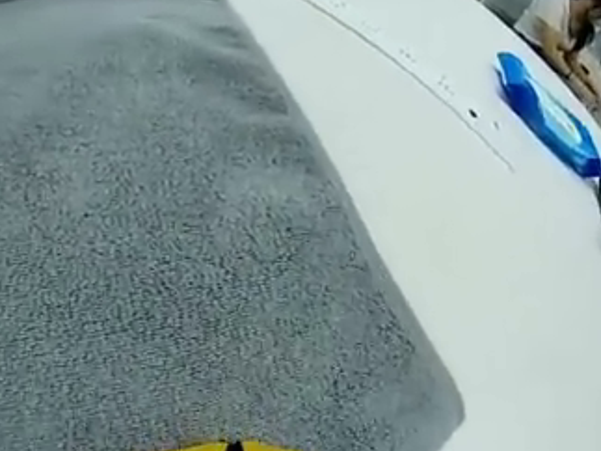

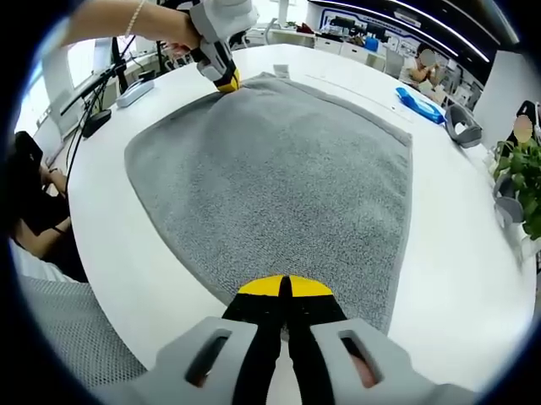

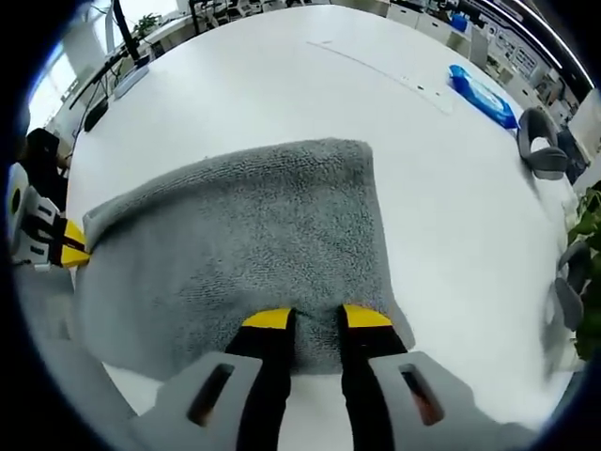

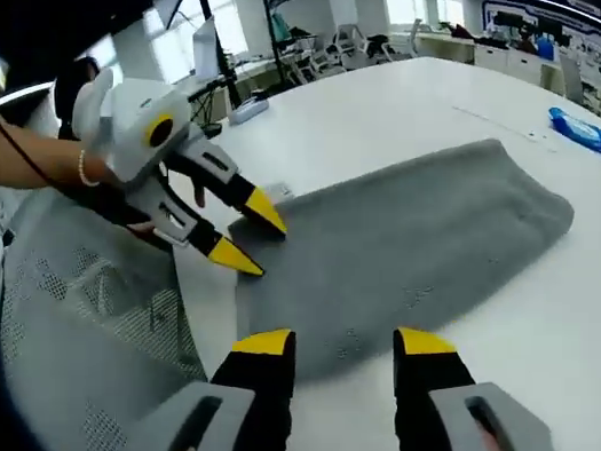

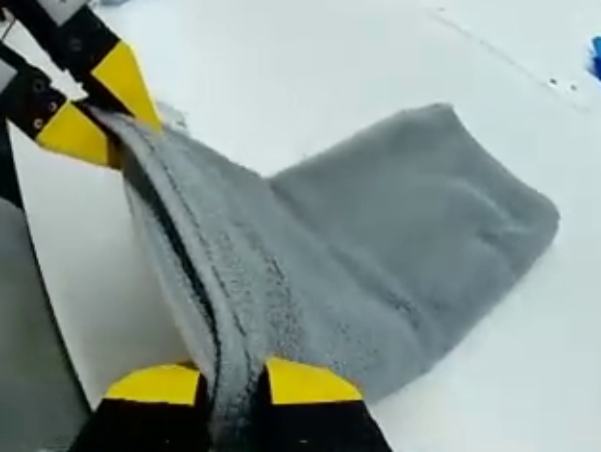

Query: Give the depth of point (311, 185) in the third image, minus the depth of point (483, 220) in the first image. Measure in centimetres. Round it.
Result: -10 cm
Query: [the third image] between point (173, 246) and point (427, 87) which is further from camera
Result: point (427, 87)
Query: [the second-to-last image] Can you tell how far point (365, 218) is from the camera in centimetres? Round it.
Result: 23 cm
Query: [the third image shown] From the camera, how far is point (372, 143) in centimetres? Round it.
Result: 18 cm
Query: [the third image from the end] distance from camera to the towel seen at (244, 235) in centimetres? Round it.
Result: 13 cm
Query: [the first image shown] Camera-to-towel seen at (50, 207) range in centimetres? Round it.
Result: 12 cm
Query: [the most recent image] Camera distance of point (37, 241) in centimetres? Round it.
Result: 29 cm
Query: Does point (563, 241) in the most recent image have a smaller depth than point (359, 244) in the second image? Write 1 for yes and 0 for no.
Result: 0
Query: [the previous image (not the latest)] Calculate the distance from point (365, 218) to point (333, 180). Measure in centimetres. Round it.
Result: 9 cm
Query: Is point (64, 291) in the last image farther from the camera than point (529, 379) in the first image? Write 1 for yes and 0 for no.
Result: 1
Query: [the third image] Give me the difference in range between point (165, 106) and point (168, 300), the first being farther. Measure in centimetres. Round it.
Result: 9 cm
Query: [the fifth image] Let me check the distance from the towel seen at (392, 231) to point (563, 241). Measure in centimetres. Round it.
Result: 17 cm
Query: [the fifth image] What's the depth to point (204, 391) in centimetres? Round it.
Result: 10 cm
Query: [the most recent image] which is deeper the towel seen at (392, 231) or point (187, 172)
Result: the towel seen at (392, 231)
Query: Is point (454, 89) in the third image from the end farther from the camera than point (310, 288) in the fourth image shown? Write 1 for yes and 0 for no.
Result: 1
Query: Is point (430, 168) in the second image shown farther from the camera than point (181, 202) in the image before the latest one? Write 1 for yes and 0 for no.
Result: 1
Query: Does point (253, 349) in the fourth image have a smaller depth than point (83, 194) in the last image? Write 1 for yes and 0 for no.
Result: 1
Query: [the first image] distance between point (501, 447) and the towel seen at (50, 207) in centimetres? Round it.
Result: 23 cm
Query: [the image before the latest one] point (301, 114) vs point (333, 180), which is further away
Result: point (301, 114)
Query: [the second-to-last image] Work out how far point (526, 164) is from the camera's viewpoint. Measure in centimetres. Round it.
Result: 23 cm
